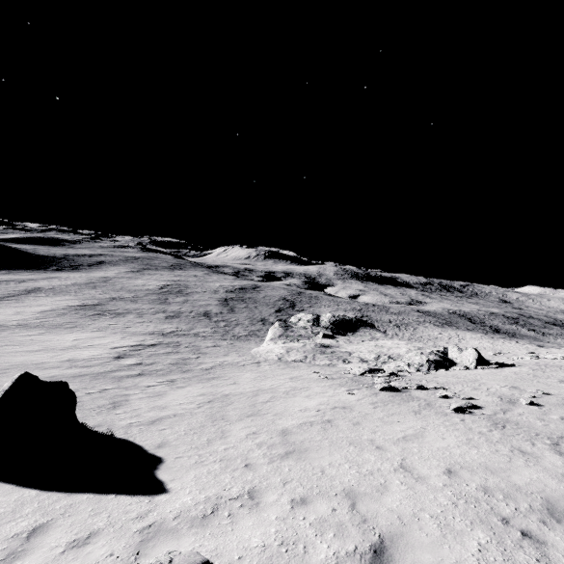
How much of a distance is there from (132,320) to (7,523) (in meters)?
48.3

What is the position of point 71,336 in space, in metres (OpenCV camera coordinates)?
(-24.17, 6.52, 34.68)

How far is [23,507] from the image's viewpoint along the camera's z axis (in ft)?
20.6

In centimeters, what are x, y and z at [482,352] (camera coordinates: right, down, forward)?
(3000, 1083, 4692)

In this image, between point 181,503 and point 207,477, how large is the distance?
1174 mm

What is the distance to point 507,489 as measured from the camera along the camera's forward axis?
7.15 metres

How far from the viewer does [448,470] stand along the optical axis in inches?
318

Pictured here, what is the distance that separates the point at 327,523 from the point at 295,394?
35.6 ft

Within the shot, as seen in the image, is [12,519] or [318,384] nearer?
[12,519]

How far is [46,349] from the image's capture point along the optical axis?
27347 mm

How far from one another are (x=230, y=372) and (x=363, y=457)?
607 inches

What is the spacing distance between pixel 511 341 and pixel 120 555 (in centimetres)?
6887

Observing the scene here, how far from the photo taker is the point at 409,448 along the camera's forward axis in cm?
948

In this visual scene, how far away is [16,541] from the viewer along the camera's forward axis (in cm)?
529

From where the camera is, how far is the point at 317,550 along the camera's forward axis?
16.8 feet

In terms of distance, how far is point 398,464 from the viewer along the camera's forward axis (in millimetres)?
8421

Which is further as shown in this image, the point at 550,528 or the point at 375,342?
the point at 375,342

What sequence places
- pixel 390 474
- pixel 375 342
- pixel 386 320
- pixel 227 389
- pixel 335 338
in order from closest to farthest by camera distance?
pixel 390 474
pixel 227 389
pixel 375 342
pixel 335 338
pixel 386 320

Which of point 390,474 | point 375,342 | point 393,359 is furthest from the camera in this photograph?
point 375,342

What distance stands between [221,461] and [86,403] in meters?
9.15

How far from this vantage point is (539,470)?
8161mm

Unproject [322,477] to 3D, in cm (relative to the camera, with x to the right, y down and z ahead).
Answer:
(100, 493, 765)

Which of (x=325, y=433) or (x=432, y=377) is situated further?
(x=432, y=377)
